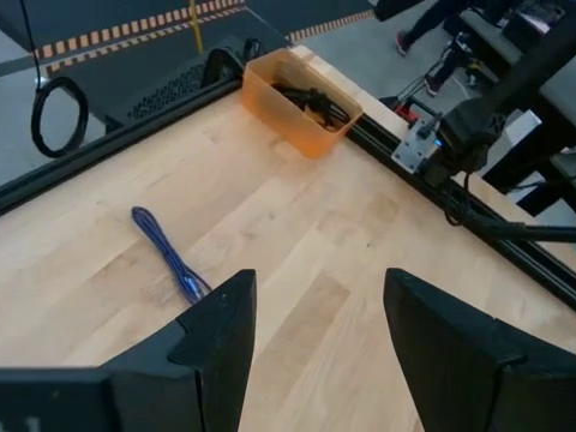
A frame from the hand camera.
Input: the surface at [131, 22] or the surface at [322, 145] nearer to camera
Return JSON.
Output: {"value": "surface at [322, 145]"}
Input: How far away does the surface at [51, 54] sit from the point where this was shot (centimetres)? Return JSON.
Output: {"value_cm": 168.6}
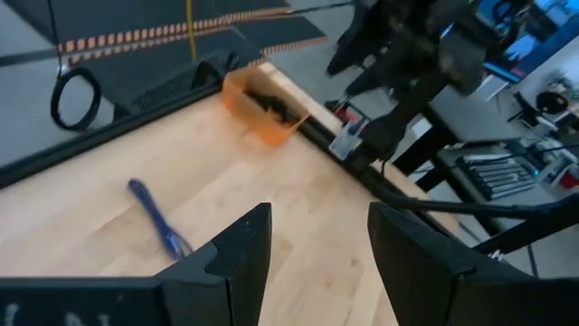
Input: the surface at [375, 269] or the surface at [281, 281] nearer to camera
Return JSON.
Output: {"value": "surface at [281, 281]"}
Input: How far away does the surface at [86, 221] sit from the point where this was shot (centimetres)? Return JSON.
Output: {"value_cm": 38.7}
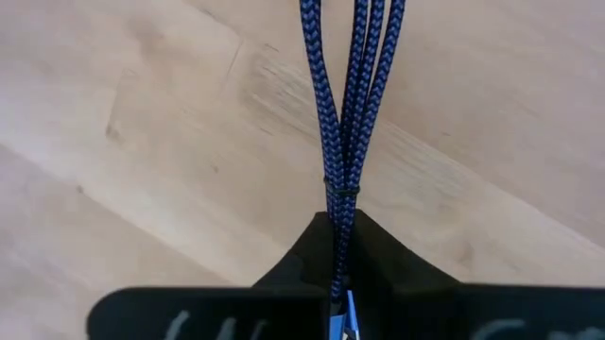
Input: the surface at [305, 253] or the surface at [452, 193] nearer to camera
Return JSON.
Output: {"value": "surface at [305, 253]"}
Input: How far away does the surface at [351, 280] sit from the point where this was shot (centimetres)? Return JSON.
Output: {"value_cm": 8.4}
